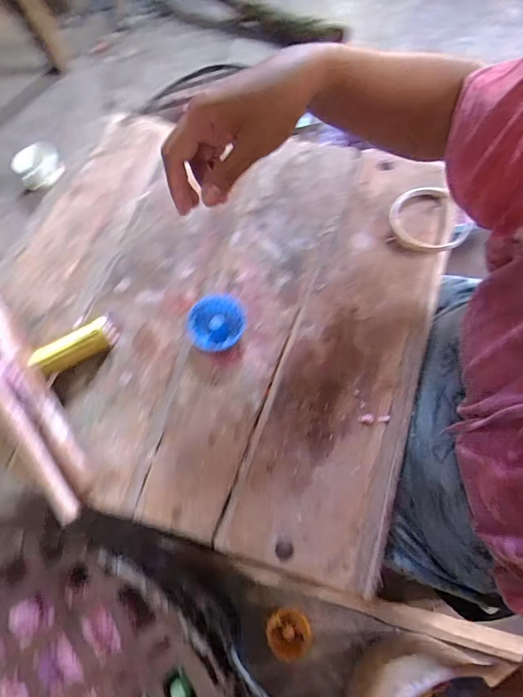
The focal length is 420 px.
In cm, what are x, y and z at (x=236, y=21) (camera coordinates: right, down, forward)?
(-6.5, -85.6, 110.6)

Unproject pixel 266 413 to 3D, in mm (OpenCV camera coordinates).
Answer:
(6, 67, 434)

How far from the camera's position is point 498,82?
33.4 cm

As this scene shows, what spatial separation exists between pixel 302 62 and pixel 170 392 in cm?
31.5

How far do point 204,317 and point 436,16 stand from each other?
3.735 ft

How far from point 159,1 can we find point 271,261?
1191 millimetres

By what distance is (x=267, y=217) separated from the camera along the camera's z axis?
1.759ft

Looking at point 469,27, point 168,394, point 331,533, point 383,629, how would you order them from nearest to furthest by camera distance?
1. point 331,533
2. point 168,394
3. point 383,629
4. point 469,27

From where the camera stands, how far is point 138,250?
52.2 cm

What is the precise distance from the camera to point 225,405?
43.8 cm

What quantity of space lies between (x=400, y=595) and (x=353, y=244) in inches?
20.46

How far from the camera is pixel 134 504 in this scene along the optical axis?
405 millimetres

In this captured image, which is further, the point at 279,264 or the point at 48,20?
the point at 48,20

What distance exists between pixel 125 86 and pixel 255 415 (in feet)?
3.668

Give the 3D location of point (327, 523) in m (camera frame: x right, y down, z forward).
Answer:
(0.061, 0.162, 0.392)

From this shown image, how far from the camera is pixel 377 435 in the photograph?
41.6 cm

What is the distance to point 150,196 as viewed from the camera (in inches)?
21.70

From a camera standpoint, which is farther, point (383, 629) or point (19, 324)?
point (383, 629)

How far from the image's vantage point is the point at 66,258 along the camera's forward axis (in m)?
0.519

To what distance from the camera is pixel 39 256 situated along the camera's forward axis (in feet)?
1.714

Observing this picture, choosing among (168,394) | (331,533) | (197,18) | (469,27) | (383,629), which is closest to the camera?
(331,533)

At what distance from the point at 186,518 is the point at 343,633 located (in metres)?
0.403

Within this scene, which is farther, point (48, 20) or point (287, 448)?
point (48, 20)
